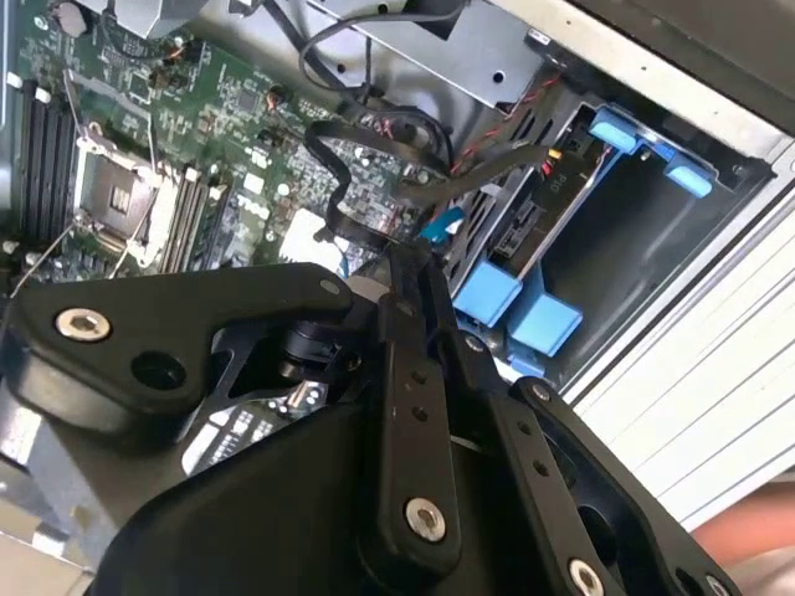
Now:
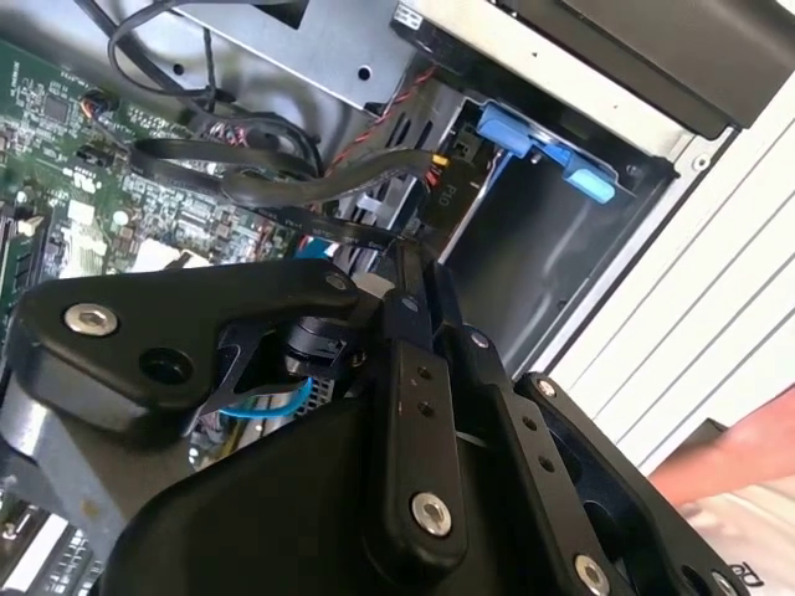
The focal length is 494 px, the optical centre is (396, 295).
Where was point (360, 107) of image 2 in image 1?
[492, 105]
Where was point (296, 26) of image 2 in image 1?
[445, 38]
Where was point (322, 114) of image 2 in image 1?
[456, 108]
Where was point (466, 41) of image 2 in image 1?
[584, 57]
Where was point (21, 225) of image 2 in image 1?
[212, 191]
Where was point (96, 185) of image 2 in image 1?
[267, 162]
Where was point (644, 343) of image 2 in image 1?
[758, 352]
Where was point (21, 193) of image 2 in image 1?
[214, 165]
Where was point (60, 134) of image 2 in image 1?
[246, 120]
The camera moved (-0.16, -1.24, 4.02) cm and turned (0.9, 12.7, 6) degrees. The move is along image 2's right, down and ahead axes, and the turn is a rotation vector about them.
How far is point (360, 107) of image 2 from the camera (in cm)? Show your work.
Same point in image 1: (492, 105)
Lens distortion: small
Corrected for the turn = (492, 105) rotated by (-0.9, -12.7, -6) degrees = (362, 113)
Disparity in y = 113 − 107 = 6 px, too small to triangulate
Estimated depth ≈ 19.8 cm
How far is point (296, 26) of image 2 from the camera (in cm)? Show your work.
Same point in image 1: (445, 38)
Lens distortion: small
Corrected for the turn = (445, 38) rotated by (-0.9, -12.7, -6) degrees = (308, 48)
Disparity in y = 48 − 26 = 22 px
Pixels from centre = 48 − 295 = -247 px
Depth = (focal length × move down − pixels from centre × move ahead) ÷ disparity = (494 × (-1.24) − (-247) × 4.02) ÷ 22 = (-612.56 − (-992.94)) ÷ 22 = 380.38 ÷ 22 = 17.3 cm
